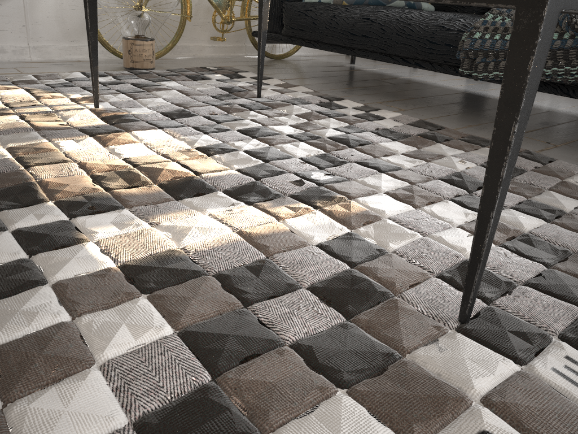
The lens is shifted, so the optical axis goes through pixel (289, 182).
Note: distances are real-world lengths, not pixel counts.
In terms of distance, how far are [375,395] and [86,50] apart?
9.13 feet

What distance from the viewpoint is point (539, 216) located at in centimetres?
113

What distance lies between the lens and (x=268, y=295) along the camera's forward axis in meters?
0.74

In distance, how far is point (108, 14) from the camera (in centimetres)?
248

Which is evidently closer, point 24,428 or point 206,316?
point 24,428

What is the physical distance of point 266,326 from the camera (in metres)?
0.67

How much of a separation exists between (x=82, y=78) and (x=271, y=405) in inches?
79.4

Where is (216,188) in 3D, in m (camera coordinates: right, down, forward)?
(-0.17, 0.01, 1.14)

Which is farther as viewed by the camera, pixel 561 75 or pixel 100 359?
pixel 561 75

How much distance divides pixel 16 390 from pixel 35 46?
8.43 feet

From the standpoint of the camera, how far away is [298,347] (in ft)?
2.09

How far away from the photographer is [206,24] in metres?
3.29

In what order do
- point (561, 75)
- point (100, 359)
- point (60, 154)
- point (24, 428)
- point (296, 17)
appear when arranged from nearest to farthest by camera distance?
point (24, 428)
point (100, 359)
point (60, 154)
point (561, 75)
point (296, 17)

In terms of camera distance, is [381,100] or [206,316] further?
[381,100]

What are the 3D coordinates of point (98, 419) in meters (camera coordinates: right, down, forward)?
(-0.19, 0.24, 0.51)

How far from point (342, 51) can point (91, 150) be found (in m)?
1.51

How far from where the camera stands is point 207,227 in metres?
0.92

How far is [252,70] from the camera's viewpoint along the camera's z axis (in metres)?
2.94

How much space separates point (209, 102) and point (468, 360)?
60.8 inches

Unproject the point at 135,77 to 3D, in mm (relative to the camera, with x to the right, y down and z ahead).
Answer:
(-721, -493, 2342)

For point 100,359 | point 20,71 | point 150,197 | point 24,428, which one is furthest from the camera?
point 20,71

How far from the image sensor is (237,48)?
3486 millimetres

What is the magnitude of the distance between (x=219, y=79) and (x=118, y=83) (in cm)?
50
